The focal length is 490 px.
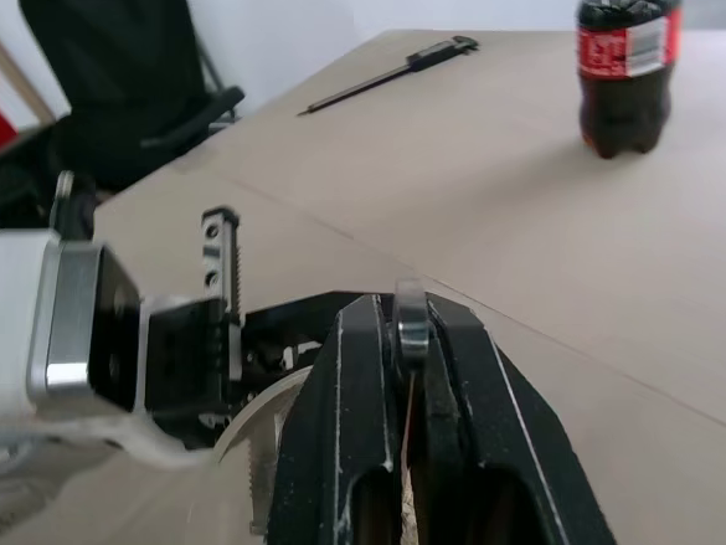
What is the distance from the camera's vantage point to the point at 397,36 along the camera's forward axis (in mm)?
741

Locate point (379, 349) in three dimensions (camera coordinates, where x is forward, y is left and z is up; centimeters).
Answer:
(7.2, -0.2, -1.1)

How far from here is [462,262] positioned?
333 mm

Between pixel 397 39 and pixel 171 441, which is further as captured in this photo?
pixel 397 39

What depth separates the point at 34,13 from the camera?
3.277ft

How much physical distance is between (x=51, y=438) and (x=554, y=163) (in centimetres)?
36.5

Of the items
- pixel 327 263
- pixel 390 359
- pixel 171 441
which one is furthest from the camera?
pixel 327 263

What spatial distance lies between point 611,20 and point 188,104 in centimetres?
84.5

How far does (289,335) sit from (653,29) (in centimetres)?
28.8

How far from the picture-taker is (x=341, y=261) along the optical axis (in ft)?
1.230

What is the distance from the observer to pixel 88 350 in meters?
0.128

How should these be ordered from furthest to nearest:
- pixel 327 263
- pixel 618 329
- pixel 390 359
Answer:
pixel 327 263
pixel 618 329
pixel 390 359

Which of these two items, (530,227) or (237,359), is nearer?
(237,359)

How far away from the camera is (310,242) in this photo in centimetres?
40.5

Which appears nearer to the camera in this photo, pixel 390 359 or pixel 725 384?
pixel 390 359

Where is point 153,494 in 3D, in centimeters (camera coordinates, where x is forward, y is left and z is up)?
(27.0, 11.9, -12.6)

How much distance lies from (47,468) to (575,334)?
0.265 m

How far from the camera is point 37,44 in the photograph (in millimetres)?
1036

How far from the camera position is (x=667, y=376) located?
231 millimetres

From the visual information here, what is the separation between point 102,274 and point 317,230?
279mm

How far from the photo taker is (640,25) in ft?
0.984

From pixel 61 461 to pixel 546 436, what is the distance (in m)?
0.237

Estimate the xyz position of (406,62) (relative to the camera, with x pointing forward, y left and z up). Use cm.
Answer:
(63.2, -5.6, 27.2)
